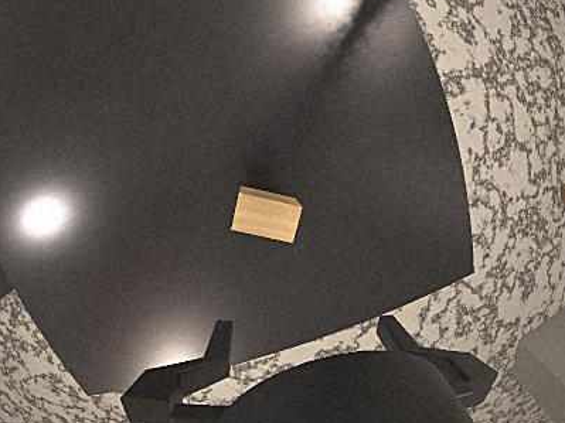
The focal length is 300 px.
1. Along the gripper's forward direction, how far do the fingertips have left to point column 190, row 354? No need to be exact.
~27 centimeters
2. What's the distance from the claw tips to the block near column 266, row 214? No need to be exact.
~21 centimeters
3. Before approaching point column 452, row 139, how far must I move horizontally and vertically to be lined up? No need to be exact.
right 25 centimeters, up 10 centimeters
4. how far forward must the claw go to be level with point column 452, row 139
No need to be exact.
~27 centimeters
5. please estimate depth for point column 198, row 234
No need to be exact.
~39 centimeters
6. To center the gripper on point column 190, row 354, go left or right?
left
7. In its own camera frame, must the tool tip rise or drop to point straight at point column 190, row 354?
down
